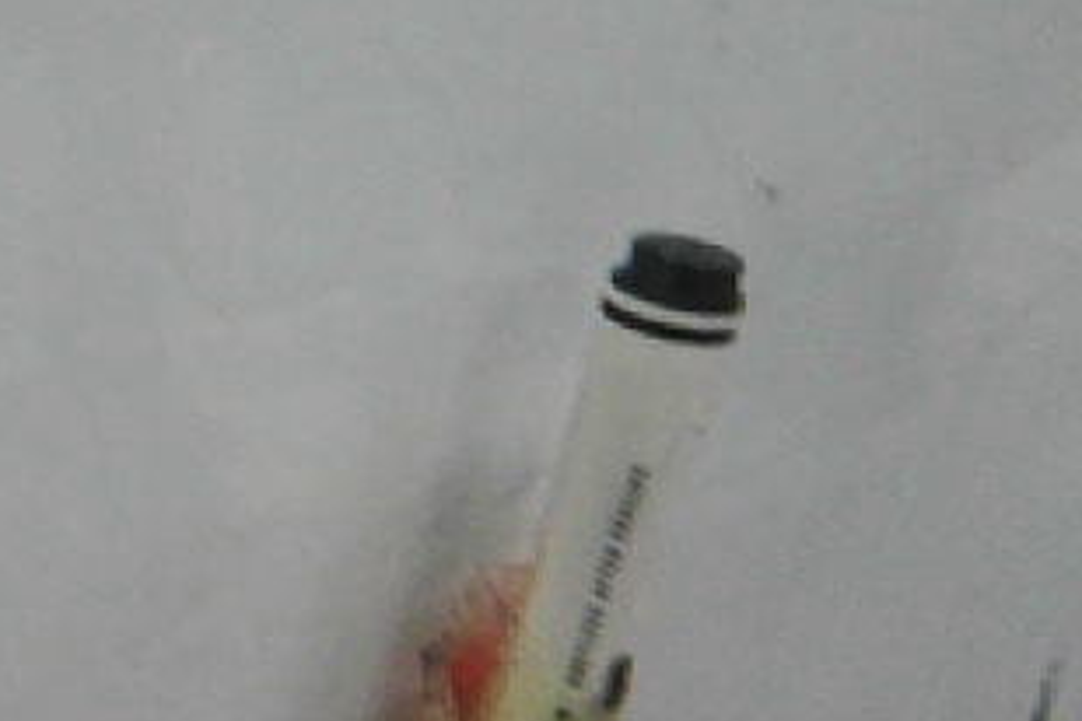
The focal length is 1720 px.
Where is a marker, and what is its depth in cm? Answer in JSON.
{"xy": [670, 306], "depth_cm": 18.6}
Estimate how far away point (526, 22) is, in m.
0.189
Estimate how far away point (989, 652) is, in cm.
28.4
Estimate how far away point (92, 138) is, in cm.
17.1
